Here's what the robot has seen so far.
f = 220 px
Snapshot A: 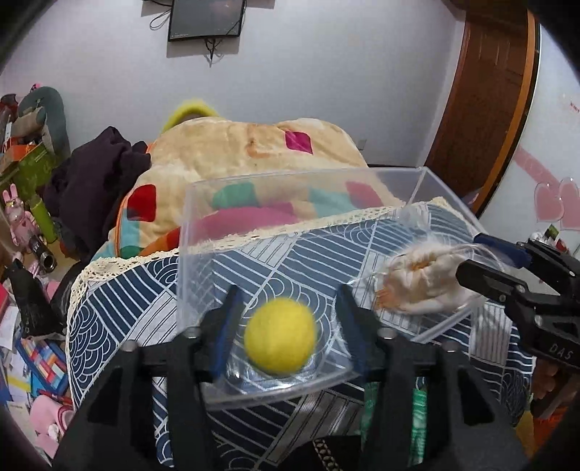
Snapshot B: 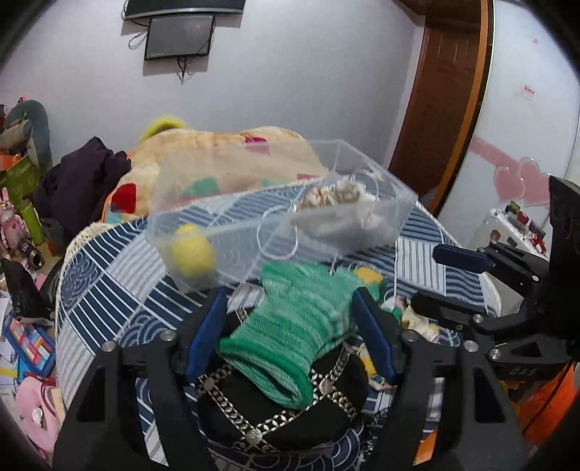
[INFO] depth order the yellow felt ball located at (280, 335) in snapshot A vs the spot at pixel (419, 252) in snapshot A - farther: The spot at pixel (419, 252) in snapshot A
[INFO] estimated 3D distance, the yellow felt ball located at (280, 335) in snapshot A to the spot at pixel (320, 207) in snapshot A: 5.8 inches
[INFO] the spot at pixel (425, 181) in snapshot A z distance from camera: 8.9 inches
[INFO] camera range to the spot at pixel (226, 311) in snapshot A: 3.7 inches
